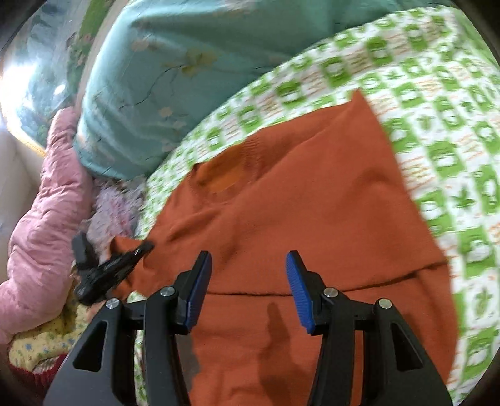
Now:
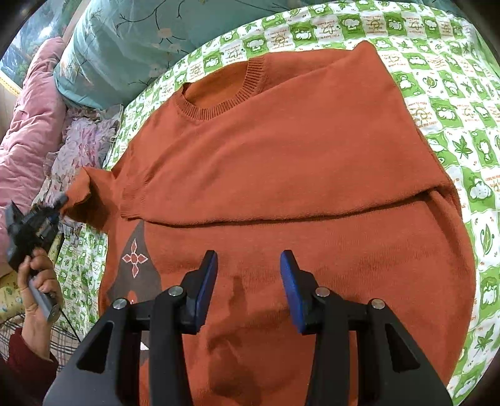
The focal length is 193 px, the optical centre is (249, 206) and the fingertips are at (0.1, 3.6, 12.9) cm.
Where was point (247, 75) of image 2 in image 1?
[245, 159]
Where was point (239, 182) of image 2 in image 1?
[250, 264]
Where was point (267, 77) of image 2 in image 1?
[263, 159]
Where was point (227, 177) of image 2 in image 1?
[240, 259]
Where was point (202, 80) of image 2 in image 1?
[208, 163]
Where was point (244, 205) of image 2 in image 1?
[256, 283]
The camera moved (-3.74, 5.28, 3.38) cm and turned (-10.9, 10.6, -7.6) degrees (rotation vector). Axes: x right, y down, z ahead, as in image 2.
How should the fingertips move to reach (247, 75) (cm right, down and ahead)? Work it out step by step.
Match in image 1: (245, 159)
Lens distortion: too large to triangulate
Estimated depth ≈ 21.1 cm
Right of the camera ≈ -0.3 cm
Down from the camera ≈ -17.1 cm
Offset = (right, down, depth) − fingertips = (-0.3, -17.1, 21.1) − (0.1, 3.6, 12.9) = (-0.4, -20.7, 8.2) cm
Is that point where the fingertips would close? no
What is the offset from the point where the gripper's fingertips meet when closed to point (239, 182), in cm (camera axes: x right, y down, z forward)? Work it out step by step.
Match in image 1: (250, 264)
Lens distortion: too large to triangulate
Estimated depth ≈ 18.9 cm
Right of the camera = (x − centre x) × depth ÷ focal length = (239 − 249) × 18.9 ÷ 193 = -1.0 cm
Down from the camera = (y − centre y) × depth ÷ focal length = (182 − 206) × 18.9 ÷ 193 = -2.4 cm
Offset = (right, down, depth) − fingertips = (-1.0, -2.4, 18.9) − (0.1, 3.6, 12.9) = (-1.1, -6.0, 6.0) cm
Is that point where the fingertips would close? no
